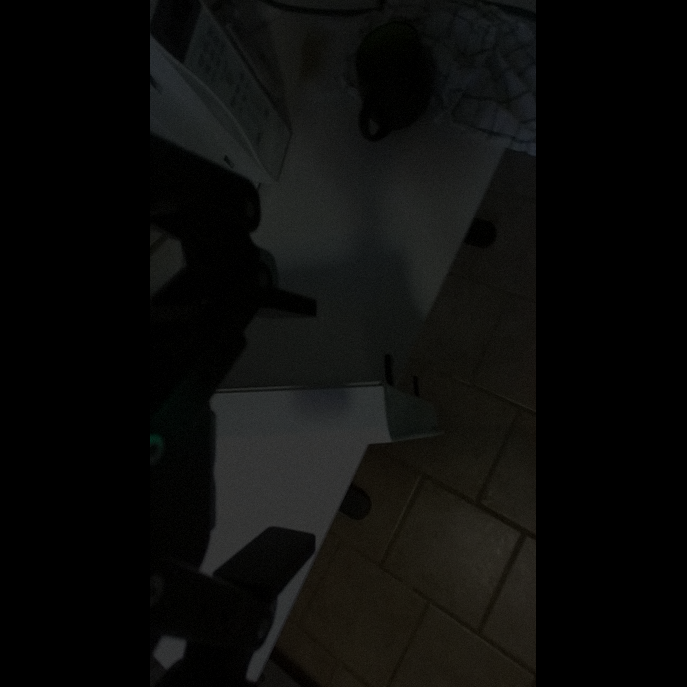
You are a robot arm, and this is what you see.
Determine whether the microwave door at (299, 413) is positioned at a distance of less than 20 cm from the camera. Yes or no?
No.

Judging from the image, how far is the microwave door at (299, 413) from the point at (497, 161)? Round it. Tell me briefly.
Roughly 48 cm in a straight line.

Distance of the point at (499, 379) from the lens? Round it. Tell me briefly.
Around 118 cm.

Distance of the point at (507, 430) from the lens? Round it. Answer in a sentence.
I'd estimate 115 cm.

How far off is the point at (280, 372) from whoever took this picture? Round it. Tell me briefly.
Estimated at 58 cm.

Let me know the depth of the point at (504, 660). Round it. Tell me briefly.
Depth: 105 cm.

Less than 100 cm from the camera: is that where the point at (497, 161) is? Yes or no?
Yes.

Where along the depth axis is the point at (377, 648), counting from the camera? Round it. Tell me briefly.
Around 116 cm.

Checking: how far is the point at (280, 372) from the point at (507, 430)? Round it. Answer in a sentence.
It comes to 83 cm.

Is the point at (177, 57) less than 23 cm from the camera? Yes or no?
No.

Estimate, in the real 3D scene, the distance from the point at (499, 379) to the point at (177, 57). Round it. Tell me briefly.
Straight line: 108 cm.

